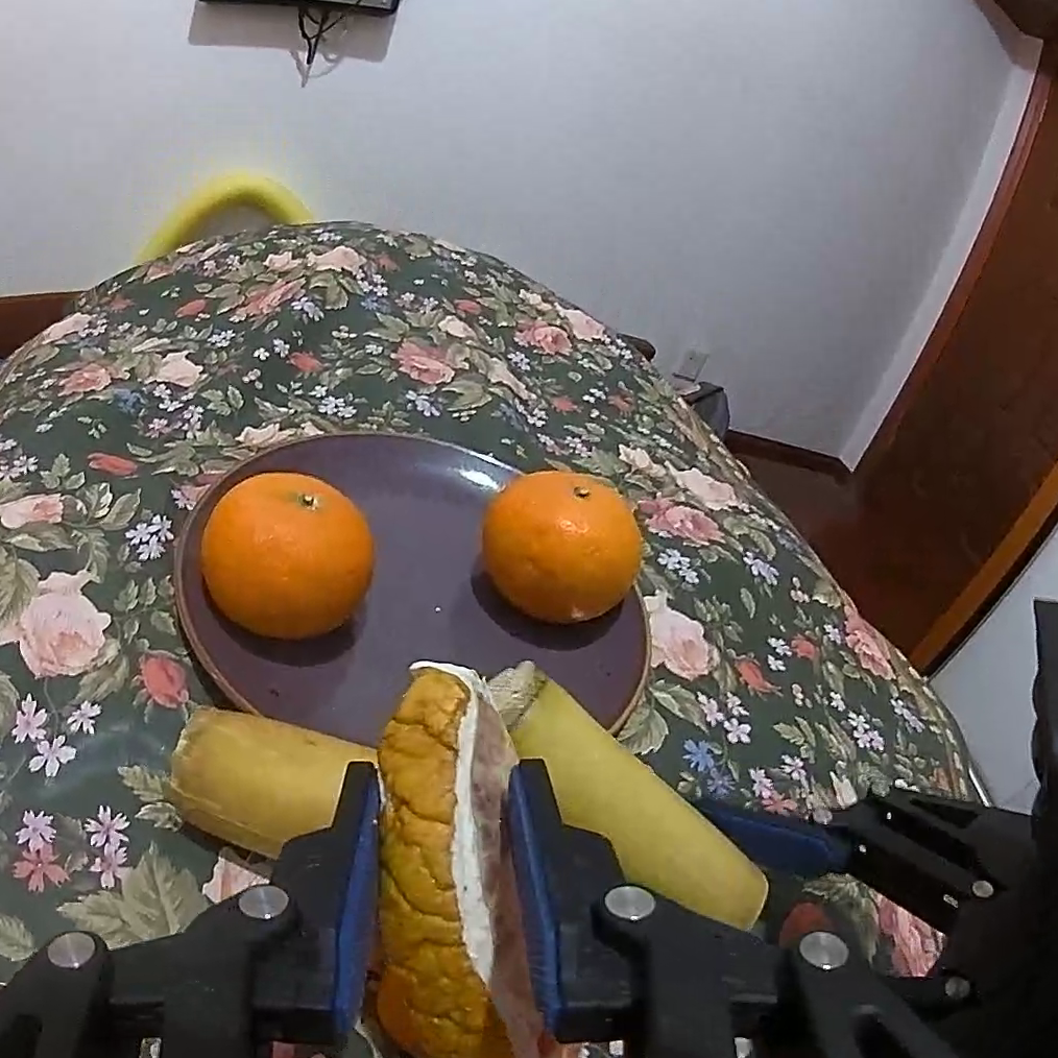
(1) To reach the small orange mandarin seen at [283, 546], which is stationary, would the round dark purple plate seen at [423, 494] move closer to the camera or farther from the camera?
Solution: closer
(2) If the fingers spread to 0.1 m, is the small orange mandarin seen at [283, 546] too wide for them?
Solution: no
